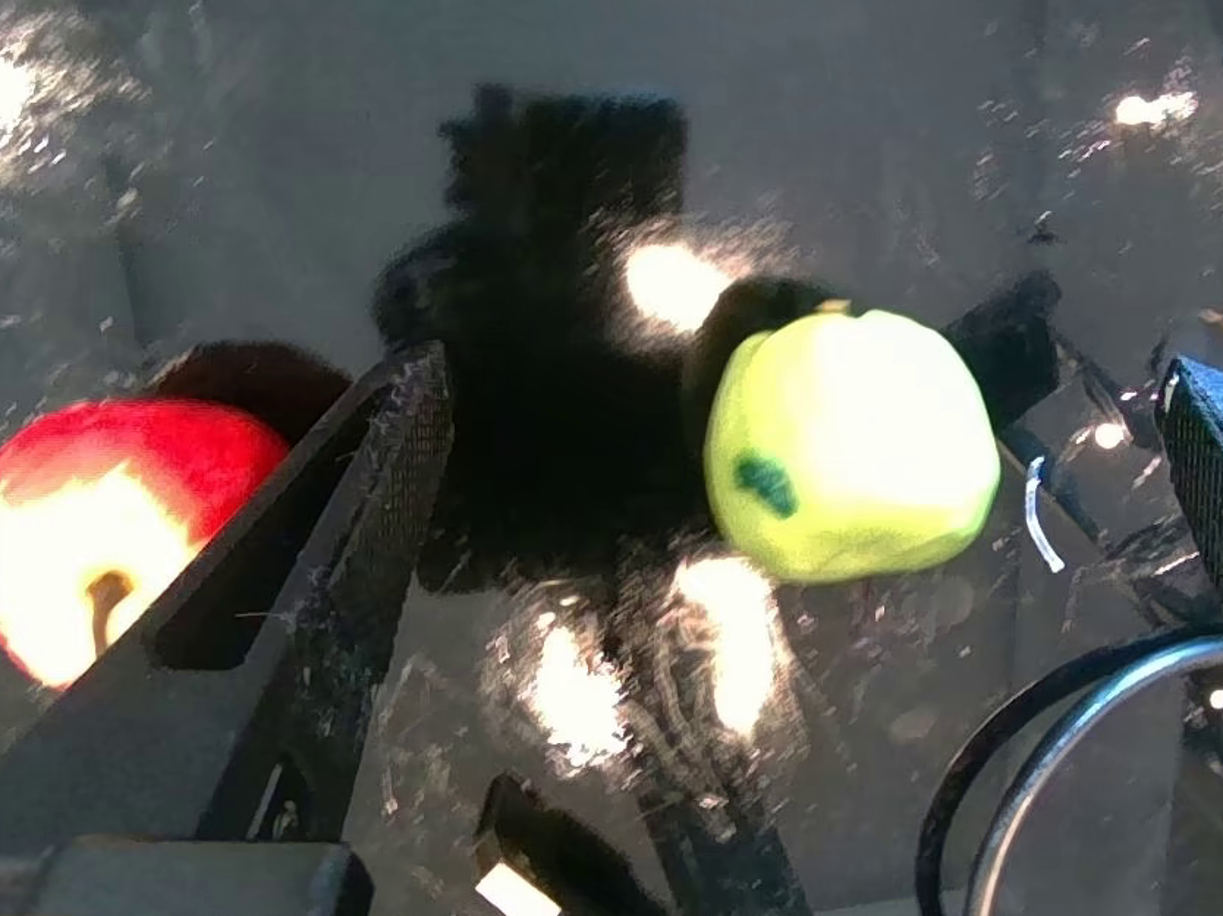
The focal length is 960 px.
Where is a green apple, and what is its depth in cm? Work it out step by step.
Location: (851, 441)
Edge pixels: (702, 460), (989, 418)
Size in pixels = √((989 − 702)² + (460 − 418)²) = 290 px
Physical size ≈ 3.3 cm
Depth = focal length × physical size / size in pixels = 960 × 3.3 / 290 = 10.9 cm
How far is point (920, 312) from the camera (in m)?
0.135
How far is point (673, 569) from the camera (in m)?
0.138
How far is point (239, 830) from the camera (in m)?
0.065
